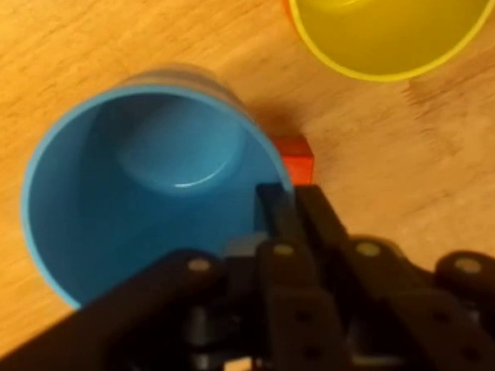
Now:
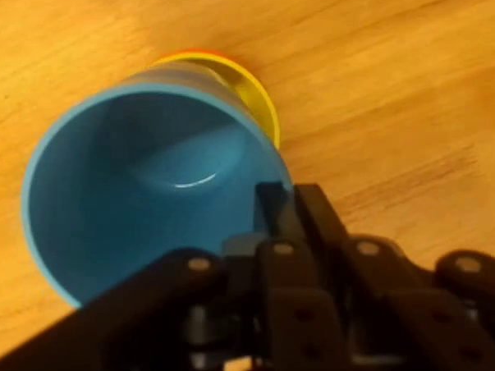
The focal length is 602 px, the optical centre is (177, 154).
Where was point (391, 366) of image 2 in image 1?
on the gripper
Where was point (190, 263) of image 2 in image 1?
on the gripper
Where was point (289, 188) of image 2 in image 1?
on the gripper
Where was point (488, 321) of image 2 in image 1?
on the gripper
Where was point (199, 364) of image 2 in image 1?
on the gripper
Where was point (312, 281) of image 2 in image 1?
on the gripper
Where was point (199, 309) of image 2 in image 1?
on the gripper
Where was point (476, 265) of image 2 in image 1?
on the gripper
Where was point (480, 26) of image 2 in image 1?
out of view
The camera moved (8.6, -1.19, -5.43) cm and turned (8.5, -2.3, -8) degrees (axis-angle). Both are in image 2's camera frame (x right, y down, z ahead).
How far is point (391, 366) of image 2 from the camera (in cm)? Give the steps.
Same point in image 1: it moves with the camera, so can't triangulate
Estimated depth ~ 9.6 cm
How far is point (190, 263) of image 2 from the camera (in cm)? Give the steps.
Same point in image 1: it moves with the camera, so can't triangulate
Estimated depth ~ 12.0 cm
